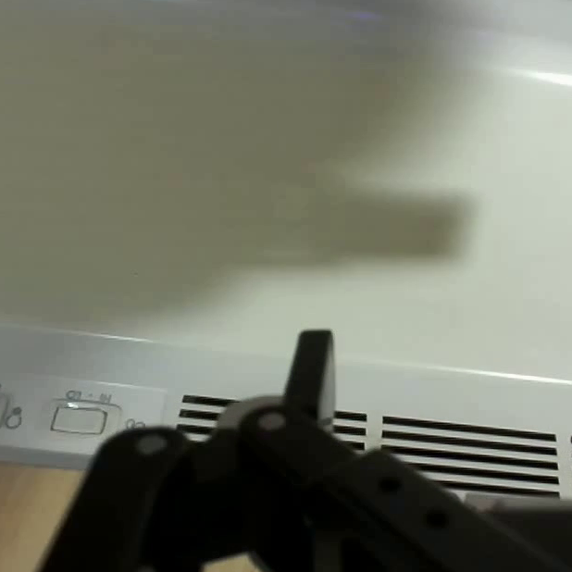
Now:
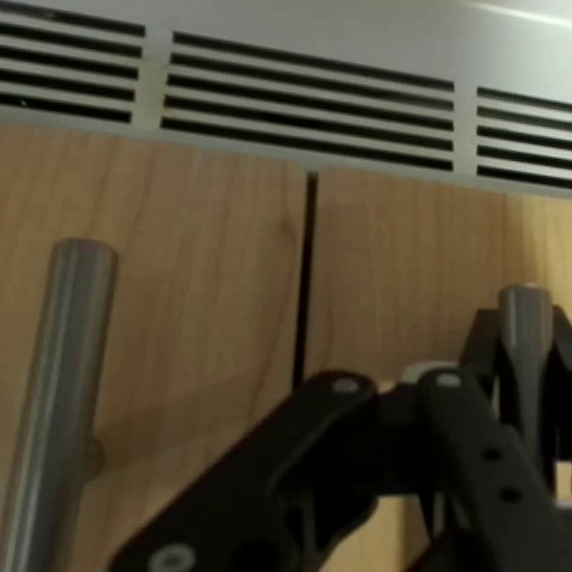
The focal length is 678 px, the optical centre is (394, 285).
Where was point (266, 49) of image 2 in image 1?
[436, 422]
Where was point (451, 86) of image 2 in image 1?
[553, 438]
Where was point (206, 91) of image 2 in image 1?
[402, 454]
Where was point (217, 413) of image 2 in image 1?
out of view
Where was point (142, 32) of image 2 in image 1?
[362, 418]
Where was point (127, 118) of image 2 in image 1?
hidden
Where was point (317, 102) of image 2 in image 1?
[470, 456]
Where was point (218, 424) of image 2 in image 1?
out of view
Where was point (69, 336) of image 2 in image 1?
out of view
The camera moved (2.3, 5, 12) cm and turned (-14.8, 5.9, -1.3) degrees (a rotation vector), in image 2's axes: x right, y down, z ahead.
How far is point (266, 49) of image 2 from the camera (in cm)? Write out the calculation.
Match in image 1: (436, 422)
Lens distortion: small
Without the rotation = (436, 422) rotated by (14.8, -5.9, 1.3) degrees = (365, 245)
Parallax in y = 245 - 49 = 196 px
Pixels from centre = 245 - 285 = -40 px
Depth = (focal length * move down - pixels from centre * move ahead) / parallax = (678 * 5 - (-40) * 12) / 196 = (3390 - (-480)) / 196 = 3870 / 196 = 19.7 cm
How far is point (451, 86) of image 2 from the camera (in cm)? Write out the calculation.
Match in image 1: (553, 438)
Lens distortion: small
Without the rotation = (553, 438) rotated by (14.8, -5.9, 1.3) degrees = (476, 262)
Parallax in y = 262 - 86 = 176 px
Pixels from centre = 262 - 285 = -23 px
Depth = (focal length * move down - pixels from centre * move ahead) / parallax = (678 * 5 - (-23) * 12) / 176 = (3390 - (-276)) / 176 = 3666 / 176 = 20.8 cm
